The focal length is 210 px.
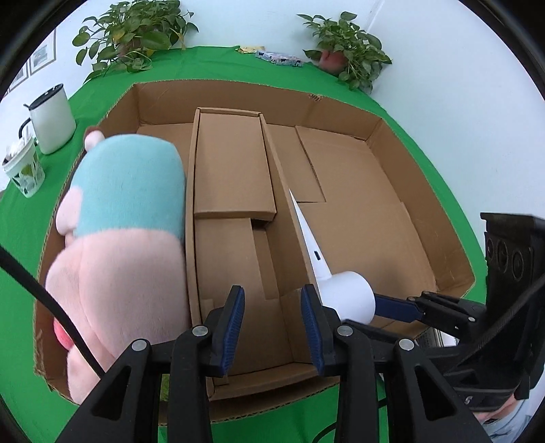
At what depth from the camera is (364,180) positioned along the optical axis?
321mm

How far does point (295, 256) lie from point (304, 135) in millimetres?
261

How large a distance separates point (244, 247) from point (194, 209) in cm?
5.0

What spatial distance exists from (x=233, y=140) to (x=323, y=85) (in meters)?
0.65

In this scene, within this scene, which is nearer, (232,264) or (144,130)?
(232,264)

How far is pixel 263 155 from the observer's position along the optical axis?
0.657ft

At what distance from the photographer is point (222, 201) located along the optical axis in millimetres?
169

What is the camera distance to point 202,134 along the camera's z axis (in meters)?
0.19

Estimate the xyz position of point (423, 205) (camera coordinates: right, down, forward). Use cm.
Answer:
(25.2, -5.1, 27.9)

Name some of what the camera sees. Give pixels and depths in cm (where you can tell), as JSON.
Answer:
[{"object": "small packet", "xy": [279, 57], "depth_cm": 62.3}, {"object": "patterned cup", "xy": [23, 170]}, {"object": "large cardboard box", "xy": [422, 218], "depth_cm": 28.4}, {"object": "white kettle", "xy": [52, 119]}]

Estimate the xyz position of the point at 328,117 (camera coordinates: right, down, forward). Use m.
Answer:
(0.104, -0.220, 0.332)

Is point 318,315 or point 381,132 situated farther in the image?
point 381,132

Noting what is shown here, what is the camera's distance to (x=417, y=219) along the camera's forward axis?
11.54 inches

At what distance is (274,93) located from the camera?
10.79 inches

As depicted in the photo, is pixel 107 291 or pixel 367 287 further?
pixel 367 287

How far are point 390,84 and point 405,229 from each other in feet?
2.74

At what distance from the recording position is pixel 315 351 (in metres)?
0.08

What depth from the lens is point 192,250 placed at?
0.402ft
